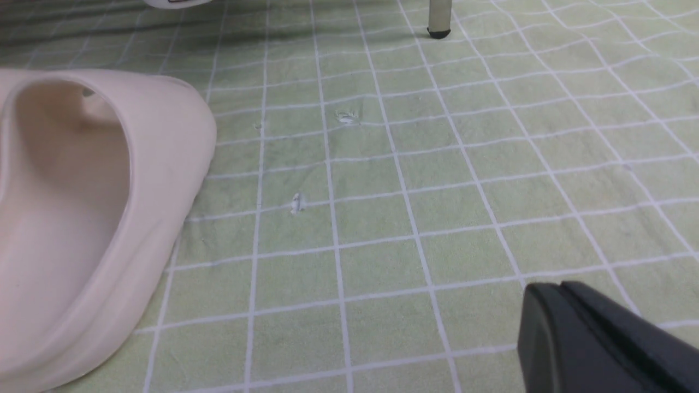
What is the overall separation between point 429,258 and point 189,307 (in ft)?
0.45

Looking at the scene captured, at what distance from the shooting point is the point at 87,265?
0.908 feet

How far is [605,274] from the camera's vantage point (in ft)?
0.87

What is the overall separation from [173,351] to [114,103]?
0.14 meters

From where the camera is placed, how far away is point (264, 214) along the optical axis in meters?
0.32

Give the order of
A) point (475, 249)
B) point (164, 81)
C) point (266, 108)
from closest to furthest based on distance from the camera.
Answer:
point (475, 249) → point (164, 81) → point (266, 108)

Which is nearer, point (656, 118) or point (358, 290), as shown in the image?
point (358, 290)

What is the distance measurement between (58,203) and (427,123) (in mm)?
258

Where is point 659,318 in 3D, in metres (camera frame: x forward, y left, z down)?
(0.244, -0.152, 0.058)

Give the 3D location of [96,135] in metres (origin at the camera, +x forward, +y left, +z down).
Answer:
(0.338, 0.172, -0.045)

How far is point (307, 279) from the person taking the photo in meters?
0.28

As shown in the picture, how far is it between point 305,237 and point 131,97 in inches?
5.27

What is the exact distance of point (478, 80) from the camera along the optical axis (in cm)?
41.7

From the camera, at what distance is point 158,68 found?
0.48m

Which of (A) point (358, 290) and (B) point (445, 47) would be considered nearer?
(A) point (358, 290)

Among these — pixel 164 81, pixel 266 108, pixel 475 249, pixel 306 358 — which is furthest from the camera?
pixel 266 108

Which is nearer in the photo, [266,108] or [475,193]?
[475,193]

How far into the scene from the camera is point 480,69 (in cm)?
43.0

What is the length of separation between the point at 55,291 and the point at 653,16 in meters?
0.54

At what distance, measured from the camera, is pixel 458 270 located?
0.904 feet

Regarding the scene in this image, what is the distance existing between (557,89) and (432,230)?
0.18 m

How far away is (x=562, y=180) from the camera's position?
1.052ft

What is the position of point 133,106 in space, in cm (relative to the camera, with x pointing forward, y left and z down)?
(29.5, 12.8, -5.6)
